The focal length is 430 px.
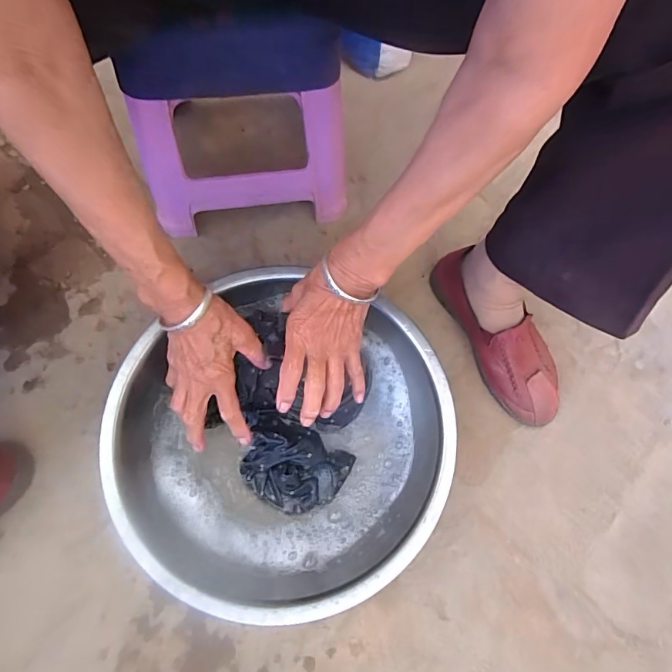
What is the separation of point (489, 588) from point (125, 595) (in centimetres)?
40.0

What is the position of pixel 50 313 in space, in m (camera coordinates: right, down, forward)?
(-0.382, -0.030, 0.579)

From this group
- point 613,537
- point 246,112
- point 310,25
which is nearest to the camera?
point 310,25

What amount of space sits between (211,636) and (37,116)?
495 mm

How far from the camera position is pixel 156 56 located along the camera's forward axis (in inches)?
15.67

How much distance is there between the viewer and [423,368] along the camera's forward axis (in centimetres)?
48.9

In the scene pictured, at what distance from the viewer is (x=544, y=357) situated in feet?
1.80

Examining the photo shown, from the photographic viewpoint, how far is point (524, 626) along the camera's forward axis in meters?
0.48

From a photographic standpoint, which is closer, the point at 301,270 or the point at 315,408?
the point at 315,408

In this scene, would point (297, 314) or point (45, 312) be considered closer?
point (297, 314)

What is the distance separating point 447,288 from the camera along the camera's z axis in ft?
1.89

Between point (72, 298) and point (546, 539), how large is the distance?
67.8cm

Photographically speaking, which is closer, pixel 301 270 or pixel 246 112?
pixel 301 270

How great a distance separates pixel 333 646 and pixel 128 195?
48.7cm

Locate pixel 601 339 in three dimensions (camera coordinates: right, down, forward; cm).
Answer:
(36.9, 0.5, 60.2)

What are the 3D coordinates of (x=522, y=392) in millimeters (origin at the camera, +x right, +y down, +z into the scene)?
(228, 70, 531)

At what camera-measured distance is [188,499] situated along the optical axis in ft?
1.53

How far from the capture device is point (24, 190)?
0.64 meters

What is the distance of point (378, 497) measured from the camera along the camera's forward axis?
489 millimetres

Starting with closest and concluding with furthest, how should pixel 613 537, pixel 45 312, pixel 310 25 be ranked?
pixel 310 25 < pixel 613 537 < pixel 45 312

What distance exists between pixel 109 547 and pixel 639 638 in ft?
1.95

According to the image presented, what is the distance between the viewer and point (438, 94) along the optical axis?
2.437ft

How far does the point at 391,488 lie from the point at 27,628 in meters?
0.41
